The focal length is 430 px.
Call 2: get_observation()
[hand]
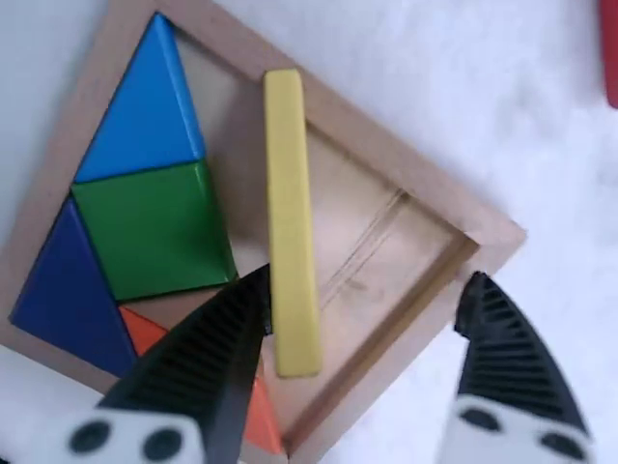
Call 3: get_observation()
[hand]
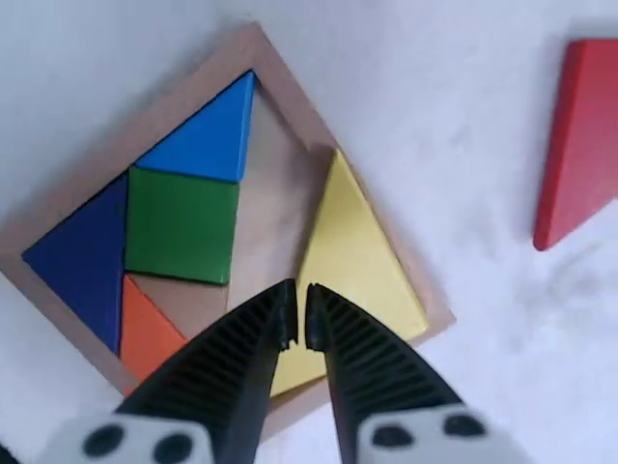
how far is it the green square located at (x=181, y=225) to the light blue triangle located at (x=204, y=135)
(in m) About 0.030 m.
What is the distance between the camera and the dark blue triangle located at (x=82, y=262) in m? About 0.147 m.
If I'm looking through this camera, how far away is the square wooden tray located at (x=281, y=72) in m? About 0.136 m.
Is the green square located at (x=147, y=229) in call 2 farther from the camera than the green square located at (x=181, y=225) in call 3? No.
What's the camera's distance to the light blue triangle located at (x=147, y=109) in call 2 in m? About 0.112 m.
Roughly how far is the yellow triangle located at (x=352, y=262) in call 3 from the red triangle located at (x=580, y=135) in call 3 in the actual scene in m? About 0.084 m.
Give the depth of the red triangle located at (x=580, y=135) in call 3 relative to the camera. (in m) About 0.140 m.
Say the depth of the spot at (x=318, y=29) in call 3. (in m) About 0.134 m.
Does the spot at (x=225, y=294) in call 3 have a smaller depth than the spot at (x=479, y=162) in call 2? No.
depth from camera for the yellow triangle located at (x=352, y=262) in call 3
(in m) About 0.151 m.
